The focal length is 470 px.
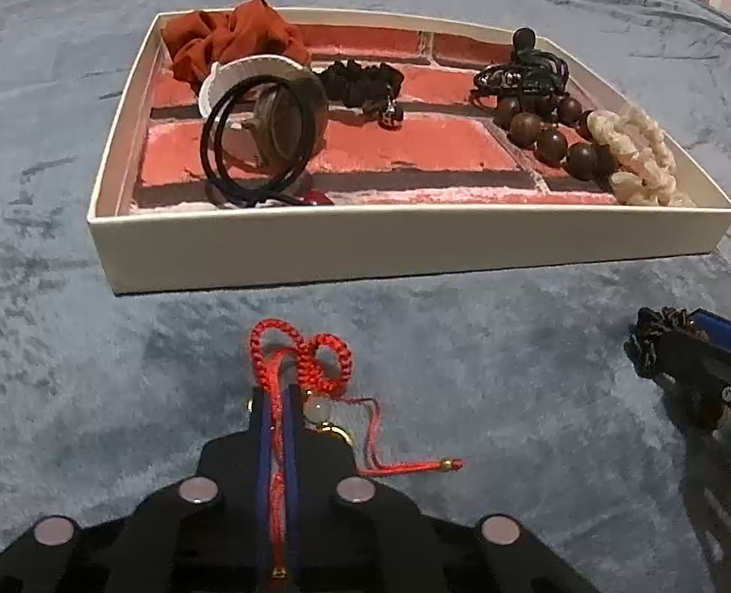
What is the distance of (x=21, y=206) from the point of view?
16.2 cm

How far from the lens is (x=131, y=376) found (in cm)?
12.6

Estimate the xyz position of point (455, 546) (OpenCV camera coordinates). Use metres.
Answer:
(0.018, 0.044, 0.075)

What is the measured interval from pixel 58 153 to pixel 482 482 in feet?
0.774

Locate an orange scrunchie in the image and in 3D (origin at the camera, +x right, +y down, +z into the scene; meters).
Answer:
[230, 37], at (-0.068, -0.141, 0.218)

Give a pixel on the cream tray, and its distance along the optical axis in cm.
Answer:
(408, 241), 15.8 cm

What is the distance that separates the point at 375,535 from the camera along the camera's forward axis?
7.0cm

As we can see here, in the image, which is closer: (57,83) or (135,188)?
(135,188)

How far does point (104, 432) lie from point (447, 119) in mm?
245

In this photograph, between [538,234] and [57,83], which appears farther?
[57,83]

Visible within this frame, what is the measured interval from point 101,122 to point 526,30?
12.20 inches

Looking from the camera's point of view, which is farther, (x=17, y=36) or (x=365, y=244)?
(x=17, y=36)

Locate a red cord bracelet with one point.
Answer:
(309, 354)

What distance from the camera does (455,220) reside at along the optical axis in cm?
15.5

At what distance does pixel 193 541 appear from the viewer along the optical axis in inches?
2.64

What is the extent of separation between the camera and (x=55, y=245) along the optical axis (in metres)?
0.153

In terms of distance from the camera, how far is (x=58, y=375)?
0.120 meters

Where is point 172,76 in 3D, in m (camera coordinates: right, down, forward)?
(-0.119, -0.142, 0.257)

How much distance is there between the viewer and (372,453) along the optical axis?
0.413 ft

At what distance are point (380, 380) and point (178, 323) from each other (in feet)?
0.219
